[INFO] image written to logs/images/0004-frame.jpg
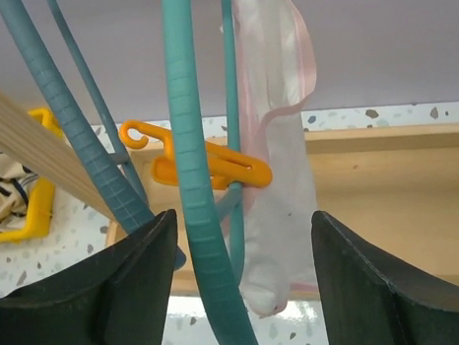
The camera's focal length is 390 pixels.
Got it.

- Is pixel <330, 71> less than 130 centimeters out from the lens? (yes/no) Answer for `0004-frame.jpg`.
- Yes.
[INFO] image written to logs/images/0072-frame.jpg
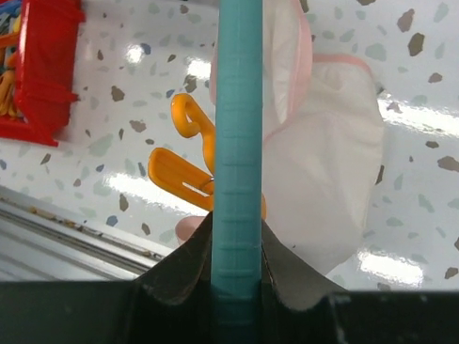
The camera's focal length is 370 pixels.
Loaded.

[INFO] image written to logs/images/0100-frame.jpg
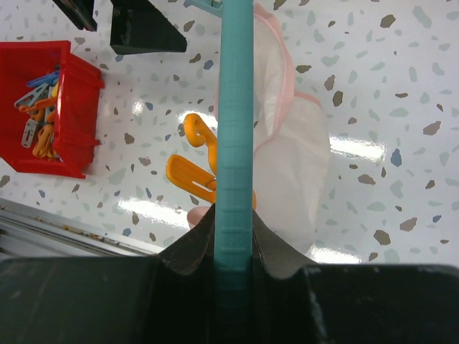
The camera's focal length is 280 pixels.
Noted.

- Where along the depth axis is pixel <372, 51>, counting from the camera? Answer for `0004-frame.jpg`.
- Approximately 51.7 centimeters.
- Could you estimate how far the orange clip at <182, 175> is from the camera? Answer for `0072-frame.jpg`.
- 13.6 centimeters or so.
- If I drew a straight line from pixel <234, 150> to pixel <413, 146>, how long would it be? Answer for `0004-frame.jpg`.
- ~46.2 centimeters
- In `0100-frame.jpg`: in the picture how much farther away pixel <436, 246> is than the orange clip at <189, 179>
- 19.9 centimeters.
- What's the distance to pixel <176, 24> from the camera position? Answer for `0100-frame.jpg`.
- Around 41.2 centimeters.
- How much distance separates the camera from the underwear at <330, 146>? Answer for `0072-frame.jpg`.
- That's 32.6 centimeters.
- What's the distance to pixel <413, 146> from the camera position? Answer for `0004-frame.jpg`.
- Pixel <413, 146> sits about 56.9 centimeters away.
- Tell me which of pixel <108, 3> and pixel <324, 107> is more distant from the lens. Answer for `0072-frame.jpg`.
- I think pixel <108, 3>.
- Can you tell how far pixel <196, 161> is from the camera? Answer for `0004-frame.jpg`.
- Approximately 12.1 centimeters.
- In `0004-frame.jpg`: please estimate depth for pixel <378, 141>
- 56.7 centimeters or so.
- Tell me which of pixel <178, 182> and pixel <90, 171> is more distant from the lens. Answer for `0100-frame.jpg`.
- Pixel <90, 171> is farther.
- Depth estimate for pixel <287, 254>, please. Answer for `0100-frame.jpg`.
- Around 8.1 centimeters.
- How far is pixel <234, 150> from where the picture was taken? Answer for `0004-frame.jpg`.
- About 19.9 centimeters.
